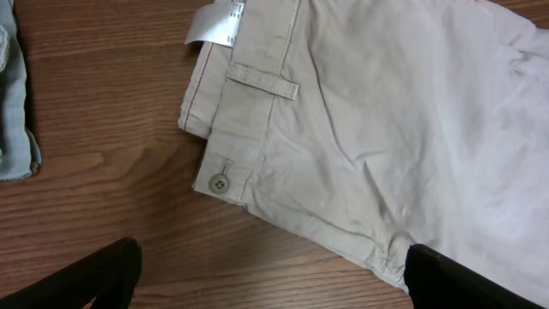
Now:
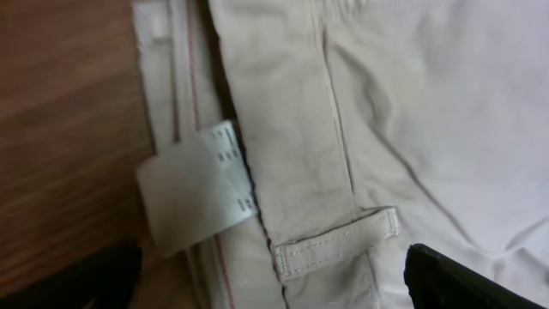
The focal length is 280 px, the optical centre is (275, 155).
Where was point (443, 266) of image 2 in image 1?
on the gripper
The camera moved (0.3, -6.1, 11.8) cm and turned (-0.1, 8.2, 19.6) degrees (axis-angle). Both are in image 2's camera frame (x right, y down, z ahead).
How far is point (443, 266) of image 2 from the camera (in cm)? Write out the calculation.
Same point in image 1: it moves with the camera, so can't triangulate
Depth by eye ≈ 7.6 cm
